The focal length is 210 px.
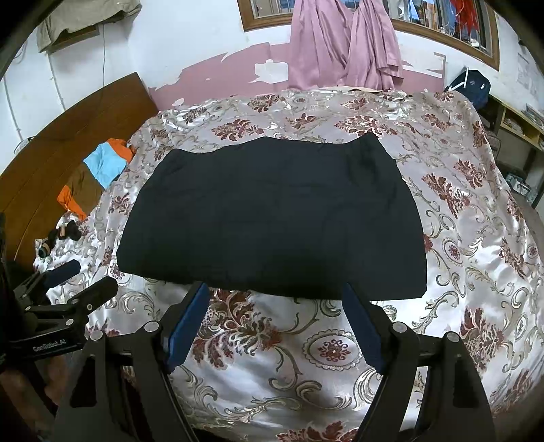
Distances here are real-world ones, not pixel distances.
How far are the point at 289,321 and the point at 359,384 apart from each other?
0.143 metres

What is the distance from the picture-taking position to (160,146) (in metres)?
0.887

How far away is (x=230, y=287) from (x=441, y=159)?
738 millimetres

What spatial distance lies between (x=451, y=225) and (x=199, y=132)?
844 mm

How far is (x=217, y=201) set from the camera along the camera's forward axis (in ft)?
0.994

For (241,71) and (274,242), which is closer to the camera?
(274,242)

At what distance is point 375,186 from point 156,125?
4.511ft

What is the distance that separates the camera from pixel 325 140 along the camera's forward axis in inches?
21.33

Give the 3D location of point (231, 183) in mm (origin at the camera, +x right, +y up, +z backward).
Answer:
(-65, 71, -316)

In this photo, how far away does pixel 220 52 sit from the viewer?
0.942 m

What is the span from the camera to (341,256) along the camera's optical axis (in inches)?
9.65

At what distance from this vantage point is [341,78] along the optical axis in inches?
37.01

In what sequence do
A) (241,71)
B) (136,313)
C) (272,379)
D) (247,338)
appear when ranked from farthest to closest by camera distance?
1. (241,71)
2. (136,313)
3. (247,338)
4. (272,379)

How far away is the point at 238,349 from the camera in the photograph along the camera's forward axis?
0.883ft

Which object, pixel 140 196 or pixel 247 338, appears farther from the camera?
pixel 140 196

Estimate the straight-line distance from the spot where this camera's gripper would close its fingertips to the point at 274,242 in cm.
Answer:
13.3

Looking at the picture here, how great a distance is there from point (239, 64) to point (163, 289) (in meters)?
1.326

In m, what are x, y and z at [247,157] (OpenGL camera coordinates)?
(-0.046, 0.126, -0.349)

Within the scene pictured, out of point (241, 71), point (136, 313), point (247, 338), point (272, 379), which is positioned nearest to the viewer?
point (272, 379)

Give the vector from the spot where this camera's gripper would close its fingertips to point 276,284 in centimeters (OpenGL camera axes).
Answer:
(0.2, -3.4, -13.6)

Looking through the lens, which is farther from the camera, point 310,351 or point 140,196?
point 140,196

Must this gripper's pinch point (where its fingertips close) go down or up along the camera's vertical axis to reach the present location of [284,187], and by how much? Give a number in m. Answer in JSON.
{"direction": "up", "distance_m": 0.096}

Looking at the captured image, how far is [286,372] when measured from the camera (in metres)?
0.239

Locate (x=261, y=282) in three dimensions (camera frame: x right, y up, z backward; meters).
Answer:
(-0.016, -0.069, -0.269)

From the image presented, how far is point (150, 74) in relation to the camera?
3.427ft

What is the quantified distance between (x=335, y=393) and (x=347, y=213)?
0.245 meters

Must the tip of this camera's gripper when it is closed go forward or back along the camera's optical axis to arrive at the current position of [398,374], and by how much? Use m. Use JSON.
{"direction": "back", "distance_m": 0.081}
